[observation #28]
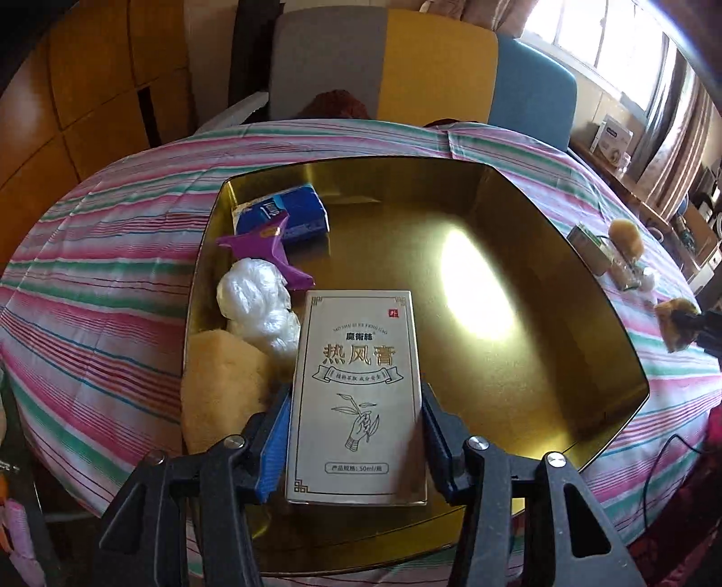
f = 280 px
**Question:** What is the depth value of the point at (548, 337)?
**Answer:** I'd estimate 7.6 inches.

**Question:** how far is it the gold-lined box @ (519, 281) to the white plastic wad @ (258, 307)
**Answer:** My estimate is 8.8 inches.

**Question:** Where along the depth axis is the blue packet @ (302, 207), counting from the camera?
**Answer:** I'd say 8.0 inches.

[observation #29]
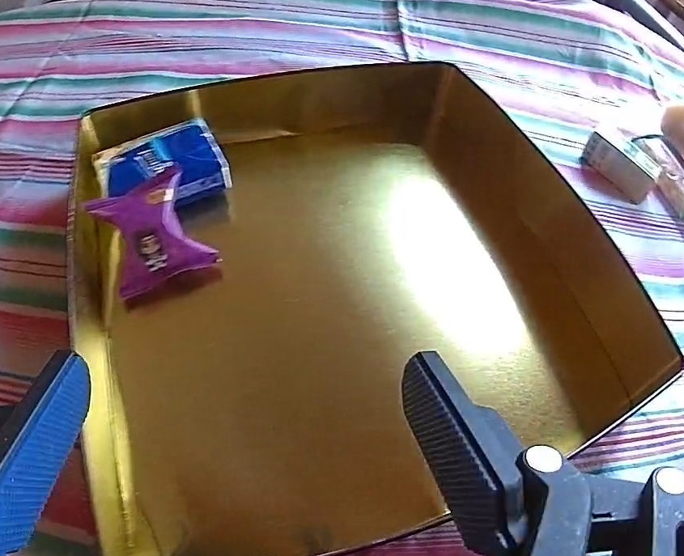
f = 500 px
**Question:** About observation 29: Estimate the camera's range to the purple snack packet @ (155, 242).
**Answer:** The camera is 9.7 inches from the purple snack packet @ (155, 242).

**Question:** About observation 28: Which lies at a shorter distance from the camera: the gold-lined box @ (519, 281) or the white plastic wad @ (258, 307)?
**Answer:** That would be the white plastic wad.

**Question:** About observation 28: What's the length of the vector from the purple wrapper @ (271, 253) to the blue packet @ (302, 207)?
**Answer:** 2.2 inches

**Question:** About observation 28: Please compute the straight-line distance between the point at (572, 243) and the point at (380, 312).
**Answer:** Estimated: 13.2 inches.

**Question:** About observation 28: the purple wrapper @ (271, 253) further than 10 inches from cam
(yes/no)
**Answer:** No

